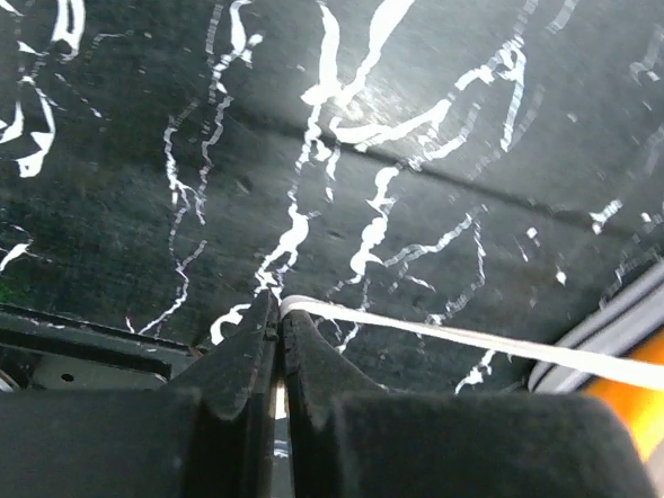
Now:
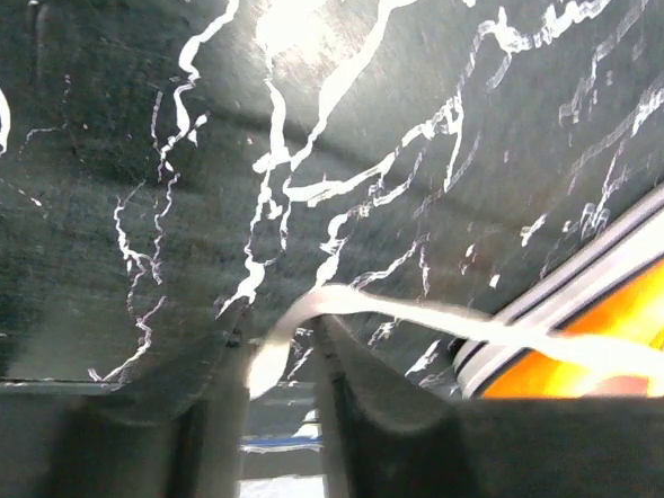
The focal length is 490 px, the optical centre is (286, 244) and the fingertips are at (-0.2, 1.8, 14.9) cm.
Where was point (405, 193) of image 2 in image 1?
[460, 148]
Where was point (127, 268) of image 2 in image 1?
[173, 201]
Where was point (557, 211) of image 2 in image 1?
[636, 193]
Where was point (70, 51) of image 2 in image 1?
out of view
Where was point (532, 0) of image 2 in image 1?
out of view
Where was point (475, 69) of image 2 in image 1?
[538, 5]
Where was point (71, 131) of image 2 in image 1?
[135, 39]
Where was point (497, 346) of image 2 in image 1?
[569, 368]
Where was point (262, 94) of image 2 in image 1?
[315, 16]
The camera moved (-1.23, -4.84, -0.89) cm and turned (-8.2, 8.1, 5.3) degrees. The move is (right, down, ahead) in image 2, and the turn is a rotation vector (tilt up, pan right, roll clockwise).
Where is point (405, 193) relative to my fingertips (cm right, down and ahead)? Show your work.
Same point in image 1: (460, 148)
Lens distortion: small
Corrected for the turn = (460, 148) rotated by (8.2, -8.1, -5.3) degrees = (378, 65)
Shift in y = 65 - 193 = -128 px
Pixels from centre = 65 - 244 = -179 px
Depth = (focal length * move down - pixels from centre * move ahead) / shift = (490 * (-4.84) - (-179) * (-0.89)) / (-128) = (-2371.6 - 159.31) / (-128) = -2530.91 / (-128) = 19.8 cm
Right of the camera = (x - centre x) * depth / focal length = (405 - 286) * 19.8 / 490 = 4.8 cm
Down from the camera = (y - centre y) * depth / focal length = (193 - 244) * 19.8 / 490 = -2.1 cm
Offset = (right, down, depth) - fingertips = (4.8, -2.1, 19.8) - (-0.2, 1.8, 14.9) = (5.0, -3.9, 4.9) cm
Is that point where the fingertips would close? no
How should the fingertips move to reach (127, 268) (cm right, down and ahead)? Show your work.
Same point in image 1: (173, 201)
Lens distortion: small
Corrected for the turn = (173, 201) rotated by (8.2, -8.1, -5.3) degrees = (86, 140)
Shift in y = 140 - 268 = -128 px
Pixels from centre = 140 - 244 = -104 px
Depth = (focal length * move down - pixels from centre * move ahead) / shift = (490 * (-4.84) - (-104) * (-0.89)) / (-128) = (-2371.6 - 92.56) / (-128) = -2464.16 / (-128) = 19.3 cm
Right of the camera = (x - centre x) * depth / focal length = (127 - 286) * 19.3 / 490 = -6.3 cm
Down from the camera = (y - centre y) * depth / focal length = (268 - 244) * 19.3 / 490 = 0.9 cm
Offset = (right, down, depth) - fingertips = (-6.3, 0.9, 19.3) - (-0.2, 1.8, 14.9) = (-6.1, -0.9, 4.4) cm
Is that point where the fingertips would close? no
